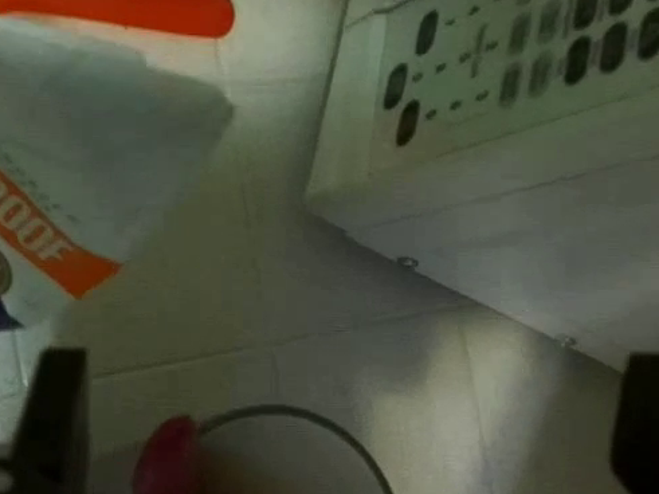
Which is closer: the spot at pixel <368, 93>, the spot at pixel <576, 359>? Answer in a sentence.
The spot at pixel <368, 93> is closer.
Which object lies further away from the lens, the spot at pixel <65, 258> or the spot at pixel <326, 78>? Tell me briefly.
Probably the spot at pixel <326, 78>.
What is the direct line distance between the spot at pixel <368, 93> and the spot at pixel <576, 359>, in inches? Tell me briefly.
Just about 8.0 inches.
